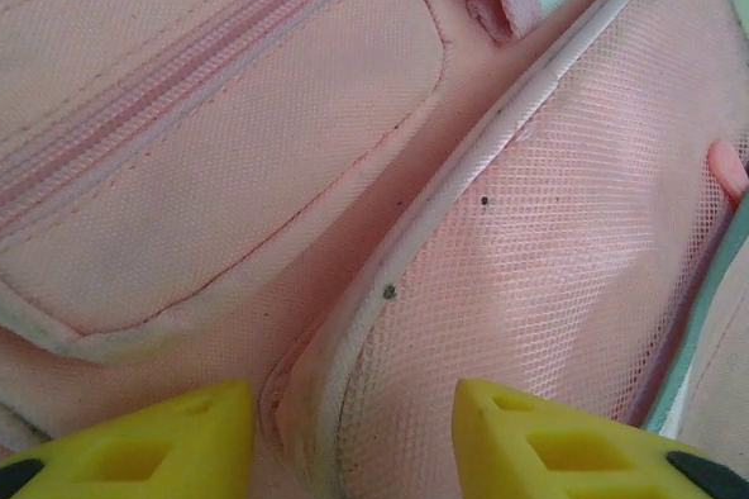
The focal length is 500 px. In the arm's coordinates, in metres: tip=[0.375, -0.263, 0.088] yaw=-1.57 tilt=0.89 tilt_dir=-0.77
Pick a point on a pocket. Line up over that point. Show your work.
Pocket: pixel (148, 208)
Spot straight below the gripper: (353, 406)
Offset right in the picture ≈ -0.036 m
Offset up in the picture ≈ 0.036 m
Picture right, in the arm's axes = (cos(yaw), sin(yaw)) = (cos(-1.57), sin(-1.57)) = (0.001, -1.000)
Picture up, in the arm's axes = (-sin(yaw), cos(yaw)) = (1.000, 0.001)
Move = offset right × picture right + offset up × picture up = -0.036 × (0.001, -1.000) + 0.036 × (1.000, 0.001) = (0.036, 0.036) m
Target = tip + move = (0.375, -0.263) + (0.036, 0.036) = (0.411, -0.227) m
Distance to move = √(0.036² + 0.036²) = 0.051 m
Lined up before the move (within 0.02 m)? 0.051 ≥ 0.02, so no
